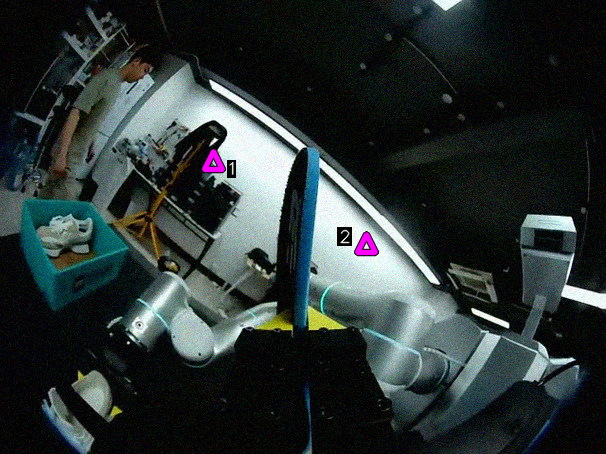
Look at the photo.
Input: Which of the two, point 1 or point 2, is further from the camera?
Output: point 2
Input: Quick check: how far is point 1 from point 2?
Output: 2.95 m
